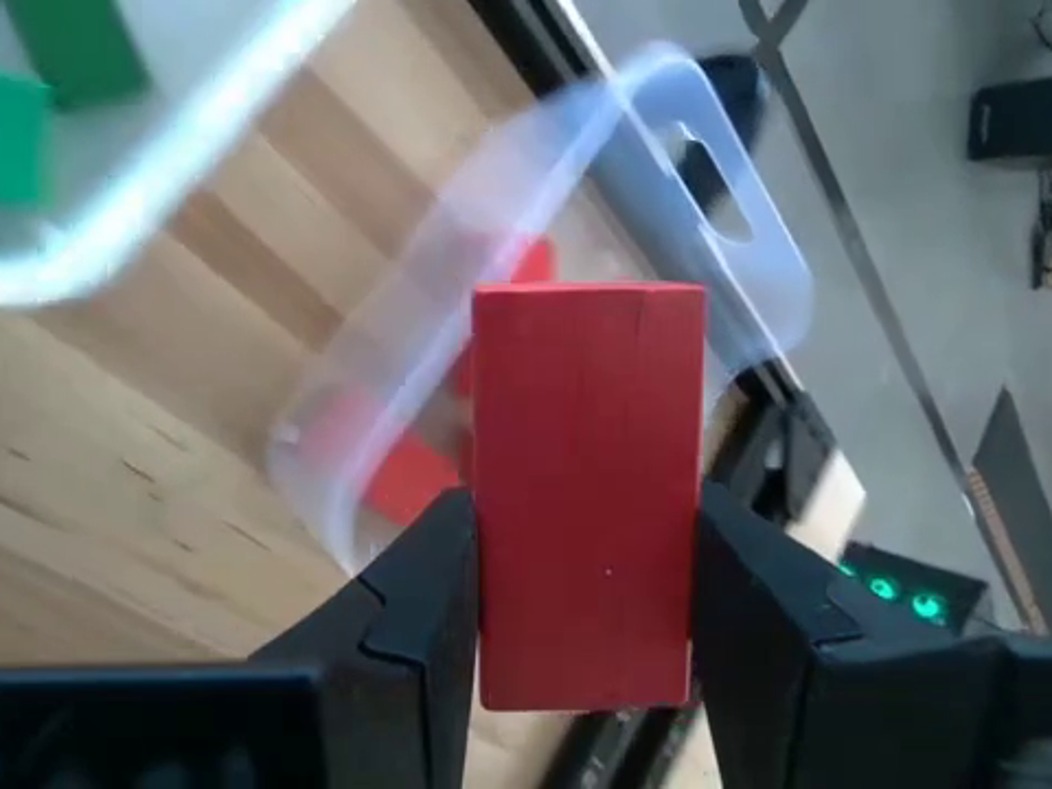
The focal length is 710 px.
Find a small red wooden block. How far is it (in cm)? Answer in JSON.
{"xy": [588, 349], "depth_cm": 9.2}
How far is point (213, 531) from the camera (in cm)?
24.2
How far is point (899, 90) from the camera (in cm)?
243.6
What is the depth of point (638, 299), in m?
0.092
